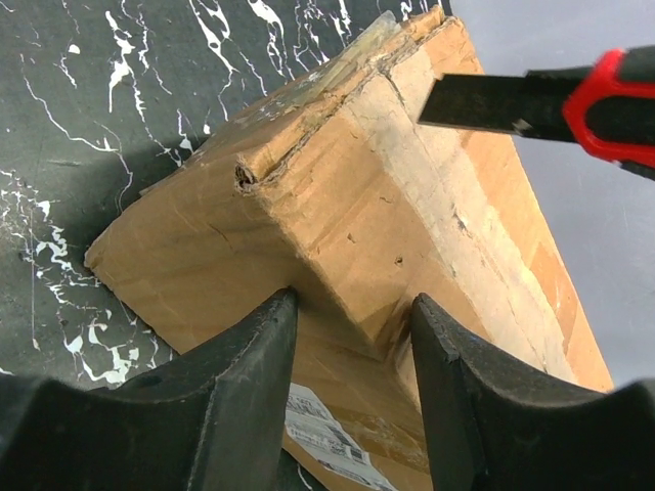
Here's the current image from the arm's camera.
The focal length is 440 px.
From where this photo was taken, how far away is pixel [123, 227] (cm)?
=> 20.1 cm
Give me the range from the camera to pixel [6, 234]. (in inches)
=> 9.8 in
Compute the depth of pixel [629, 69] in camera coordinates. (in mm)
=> 95 mm
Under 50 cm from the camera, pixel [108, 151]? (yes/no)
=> Yes
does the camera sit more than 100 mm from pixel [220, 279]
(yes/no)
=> Yes
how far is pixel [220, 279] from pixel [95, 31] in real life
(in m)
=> 0.214 m
